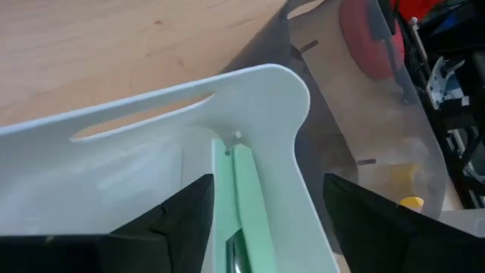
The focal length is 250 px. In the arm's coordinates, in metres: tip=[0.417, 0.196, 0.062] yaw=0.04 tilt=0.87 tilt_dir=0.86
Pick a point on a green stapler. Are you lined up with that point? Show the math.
Green stapler: at (242, 199)
Going straight down, the gripper lands at: (248, 183)
Error right in the picture ≈ -0.004 m
Error up in the picture ≈ -0.008 m
Picture right, in the arm's axes = (cos(yaw), sin(yaw)) = (cos(0.04), sin(0.04)) = (0.999, 0.040)
Picture up, in the arm's axes = (-sin(yaw), cos(yaw)) = (-0.040, 0.999)
Move = error right × picture right + error up × picture up = -0.004 × (0.999, 0.040) + (-0.008) × (-0.040, 0.999) = (-0.004, -0.008) m
New position = tip + move = (0.417, 0.196) + (-0.004, -0.008) = (0.413, 0.188) m
Length of the move = √((-0.004)² + (-0.008)²) = 0.009 m
Lined up (within 0.02 m)? 0.009 < 0.02, so yes
